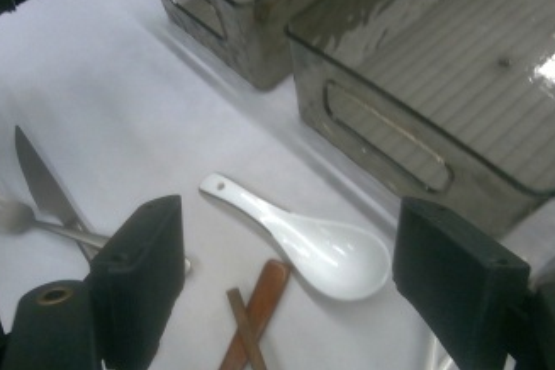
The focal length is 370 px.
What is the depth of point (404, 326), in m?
0.193
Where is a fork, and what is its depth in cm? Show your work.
Pixel: (5, 214)
Edges: (16, 233), (26, 205)
Size in pixels = √((26 − 16)² + (233 − 205)²) = 30 px
Real size ≈ 2.2 cm
Depth = focal length × real size / size in pixels = 370 × 2.2 / 30 = 27.1 cm
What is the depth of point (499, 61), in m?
0.257
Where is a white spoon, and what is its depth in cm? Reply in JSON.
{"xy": [340, 258], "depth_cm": 20.5}
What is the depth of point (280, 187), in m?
0.245
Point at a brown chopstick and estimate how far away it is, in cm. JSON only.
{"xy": [272, 282], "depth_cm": 20.9}
